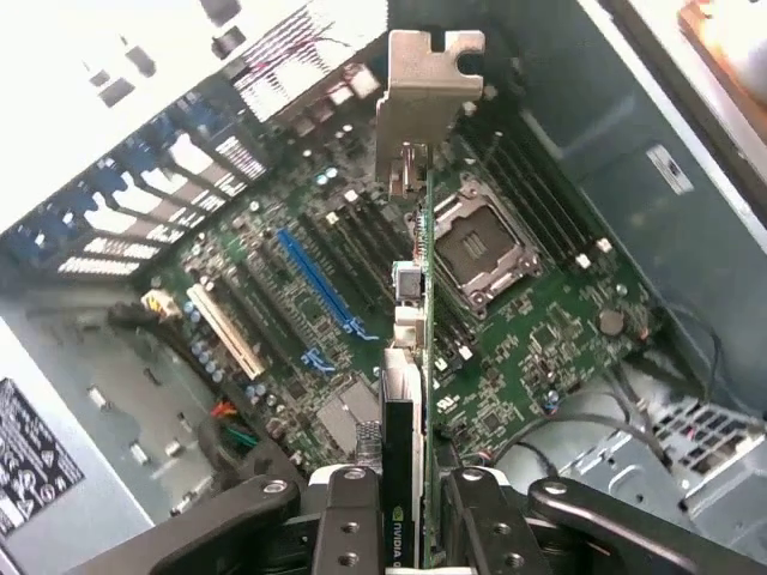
Camera-to-CPU socket range?
roughly 373 millimeters
Camera distance of the motherboard?
roughly 377 millimeters
the CPU socket how wide
roughly 70 millimeters
Find the real distance, not the image one, between the motherboard near x=283, y=292 and the CPU socket near x=485, y=252.
roughly 164 millimeters
